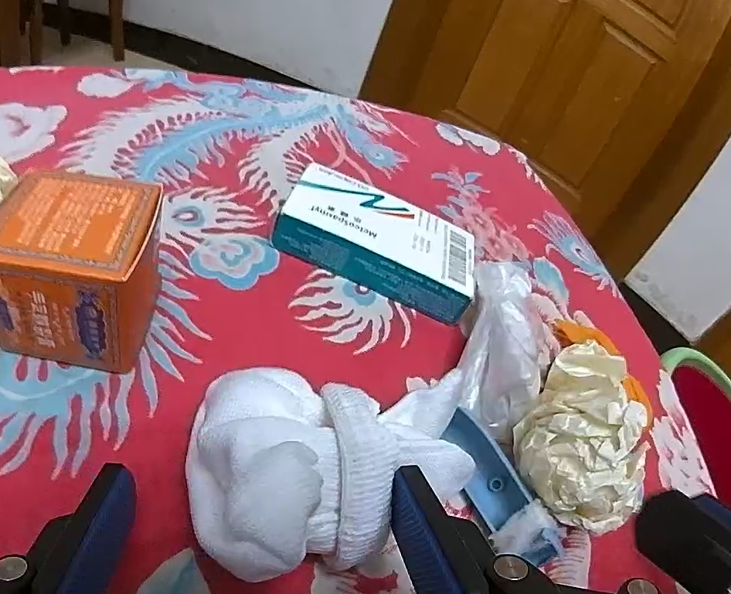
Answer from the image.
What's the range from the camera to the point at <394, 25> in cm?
121.3 cm.
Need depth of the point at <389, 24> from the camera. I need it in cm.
121.5 cm.
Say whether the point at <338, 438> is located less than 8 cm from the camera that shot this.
No.
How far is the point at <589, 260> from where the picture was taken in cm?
32.7 cm.
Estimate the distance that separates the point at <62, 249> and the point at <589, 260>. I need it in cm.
33.0 cm.
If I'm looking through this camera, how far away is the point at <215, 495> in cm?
10.3 cm.
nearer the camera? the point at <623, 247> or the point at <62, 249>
The point at <62, 249>.
